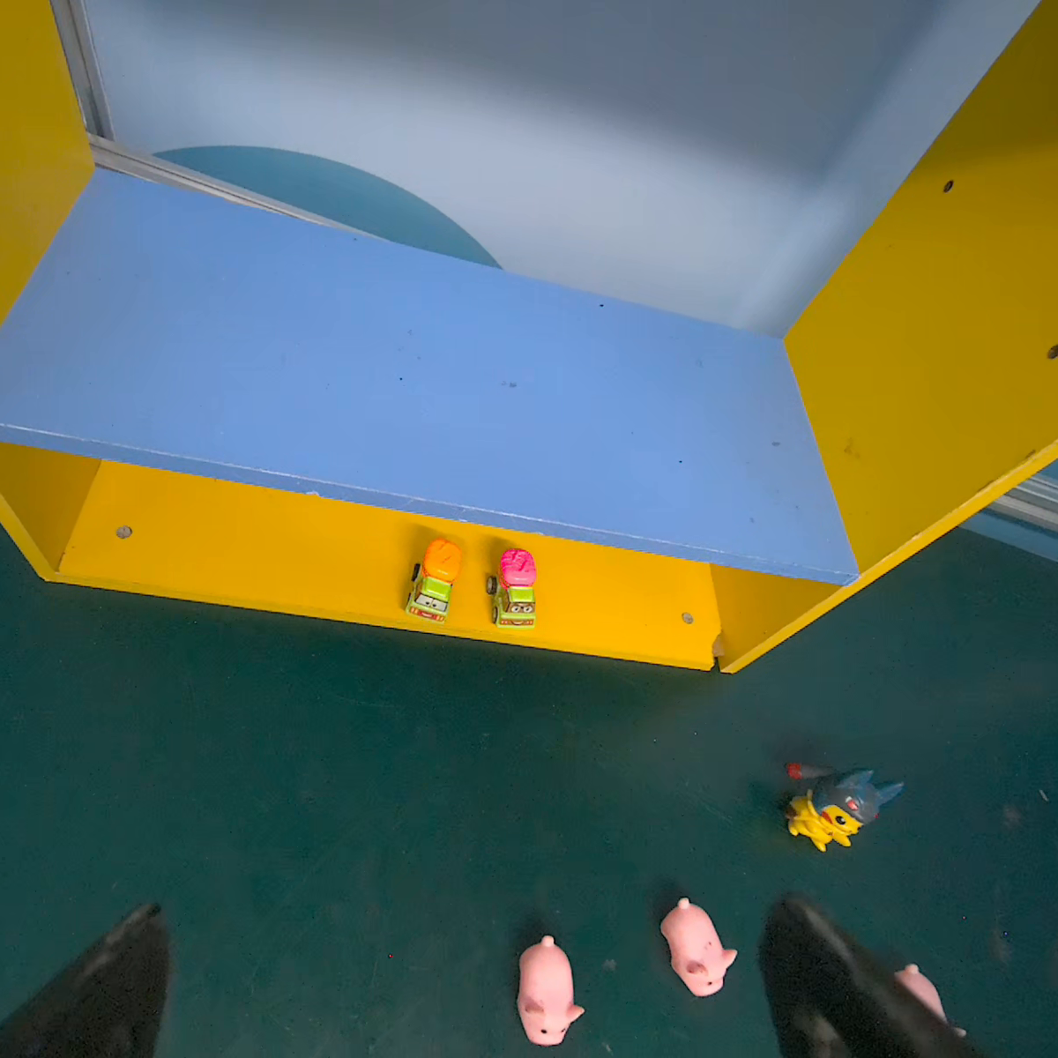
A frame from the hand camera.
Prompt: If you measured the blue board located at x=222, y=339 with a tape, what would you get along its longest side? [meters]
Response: Roughly 0.476 m

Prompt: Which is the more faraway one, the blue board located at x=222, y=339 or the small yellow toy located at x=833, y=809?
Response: The small yellow toy

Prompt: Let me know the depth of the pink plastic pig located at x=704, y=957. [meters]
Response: Roughly 0.348 m

